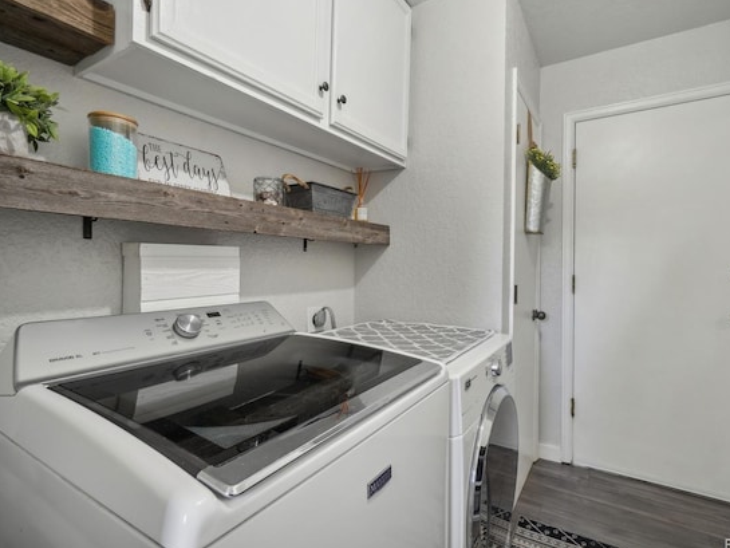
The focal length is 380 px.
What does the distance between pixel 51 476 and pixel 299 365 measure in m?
0.54

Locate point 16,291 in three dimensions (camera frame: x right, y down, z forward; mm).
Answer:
(-811, 40, 923)

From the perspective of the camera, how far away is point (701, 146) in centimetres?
195

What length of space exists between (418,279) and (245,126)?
997 mm

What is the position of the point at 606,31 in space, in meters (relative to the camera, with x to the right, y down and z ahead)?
(1.32, -1.33, 1.99)

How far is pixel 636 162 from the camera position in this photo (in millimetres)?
2109

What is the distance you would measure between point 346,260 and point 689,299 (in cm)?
188

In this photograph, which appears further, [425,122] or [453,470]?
[425,122]

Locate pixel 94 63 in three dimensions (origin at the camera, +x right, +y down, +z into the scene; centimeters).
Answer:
(-65, -51, 94)

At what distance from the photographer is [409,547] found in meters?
0.86

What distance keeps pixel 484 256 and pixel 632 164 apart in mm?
1252

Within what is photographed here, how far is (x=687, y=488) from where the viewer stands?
6.48 feet

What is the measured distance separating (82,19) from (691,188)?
8.70 ft

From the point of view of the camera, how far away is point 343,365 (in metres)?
1.04

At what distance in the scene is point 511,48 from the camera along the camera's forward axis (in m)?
1.67

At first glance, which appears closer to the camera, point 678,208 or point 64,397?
point 64,397

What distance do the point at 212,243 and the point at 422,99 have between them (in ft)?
3.96

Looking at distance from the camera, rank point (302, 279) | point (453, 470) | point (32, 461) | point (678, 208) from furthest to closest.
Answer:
point (678, 208), point (302, 279), point (453, 470), point (32, 461)

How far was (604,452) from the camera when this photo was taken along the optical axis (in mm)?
2199

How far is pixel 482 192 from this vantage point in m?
1.68

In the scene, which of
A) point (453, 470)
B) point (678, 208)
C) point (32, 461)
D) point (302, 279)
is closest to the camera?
point (32, 461)

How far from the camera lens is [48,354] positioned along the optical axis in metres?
0.80
